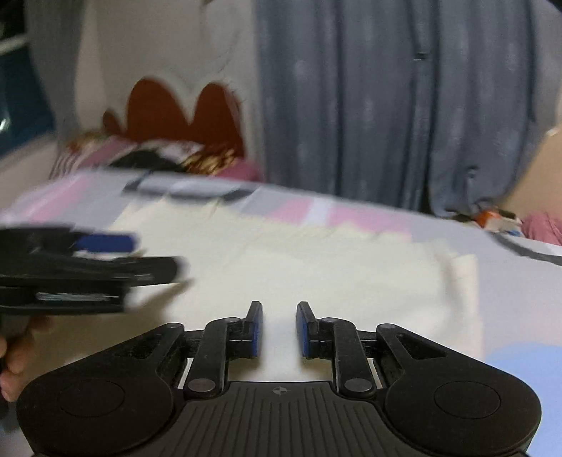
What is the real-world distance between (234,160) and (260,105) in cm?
30.8

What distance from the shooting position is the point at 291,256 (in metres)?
0.24

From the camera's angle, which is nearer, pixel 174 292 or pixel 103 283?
pixel 103 283

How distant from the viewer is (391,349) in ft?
0.23

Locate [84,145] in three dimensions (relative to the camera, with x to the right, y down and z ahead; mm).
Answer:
(-1194, -530, 1232)

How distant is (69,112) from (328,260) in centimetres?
219.8

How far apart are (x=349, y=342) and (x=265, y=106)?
1203mm

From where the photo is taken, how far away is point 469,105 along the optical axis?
0.72 meters

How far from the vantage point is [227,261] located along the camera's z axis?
0.775 ft

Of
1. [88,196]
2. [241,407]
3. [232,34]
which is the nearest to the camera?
[241,407]

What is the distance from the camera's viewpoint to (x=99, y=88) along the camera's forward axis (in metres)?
1.53

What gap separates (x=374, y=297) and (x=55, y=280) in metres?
0.21

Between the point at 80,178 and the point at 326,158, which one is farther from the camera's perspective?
the point at 326,158

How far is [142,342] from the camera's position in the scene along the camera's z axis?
70 millimetres

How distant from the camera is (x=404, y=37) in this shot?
29.79 inches

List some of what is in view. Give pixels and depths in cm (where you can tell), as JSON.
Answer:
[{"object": "garment", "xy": [316, 268], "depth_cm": 22.0}, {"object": "bedsheet", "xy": [512, 283]}]

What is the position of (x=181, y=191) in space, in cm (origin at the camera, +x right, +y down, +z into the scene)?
(-15.0, -5.7, 37.9)

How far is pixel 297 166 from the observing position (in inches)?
46.13
